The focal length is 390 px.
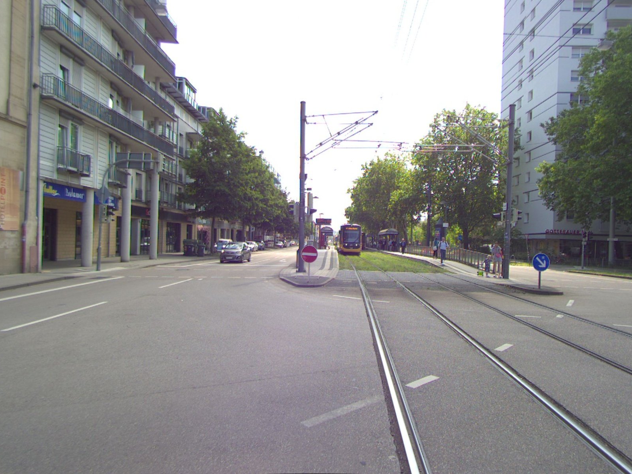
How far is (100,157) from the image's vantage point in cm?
2096

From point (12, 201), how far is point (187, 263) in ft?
36.3

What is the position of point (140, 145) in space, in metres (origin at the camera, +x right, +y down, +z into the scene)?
(-10.85, -5.43, 24.13)

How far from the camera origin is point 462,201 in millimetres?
55353

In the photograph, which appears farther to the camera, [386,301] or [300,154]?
[300,154]

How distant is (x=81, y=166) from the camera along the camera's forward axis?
62.8 ft

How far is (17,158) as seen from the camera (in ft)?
49.2

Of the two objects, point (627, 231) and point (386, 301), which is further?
point (627, 231)

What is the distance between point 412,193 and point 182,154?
34.4 meters

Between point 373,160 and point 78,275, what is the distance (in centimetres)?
6074

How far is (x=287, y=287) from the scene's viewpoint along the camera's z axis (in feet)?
41.6

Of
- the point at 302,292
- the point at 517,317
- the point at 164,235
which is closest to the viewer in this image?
the point at 517,317

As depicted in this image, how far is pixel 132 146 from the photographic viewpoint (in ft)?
80.1

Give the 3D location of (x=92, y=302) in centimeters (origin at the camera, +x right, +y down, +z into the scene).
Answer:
(-557, 156, 969)

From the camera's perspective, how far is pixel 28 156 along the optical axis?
51.1 ft

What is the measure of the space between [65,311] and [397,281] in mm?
10727

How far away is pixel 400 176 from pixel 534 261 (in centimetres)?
5586

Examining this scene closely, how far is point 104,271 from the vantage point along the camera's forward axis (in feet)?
59.6

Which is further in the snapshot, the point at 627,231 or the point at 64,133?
the point at 627,231

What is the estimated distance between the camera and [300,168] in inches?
736

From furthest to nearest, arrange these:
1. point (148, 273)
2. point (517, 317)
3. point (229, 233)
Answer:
point (229, 233) > point (148, 273) > point (517, 317)

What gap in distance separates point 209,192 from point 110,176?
14023mm

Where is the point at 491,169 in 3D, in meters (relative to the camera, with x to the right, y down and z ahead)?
(24.50, -9.01, 54.41)
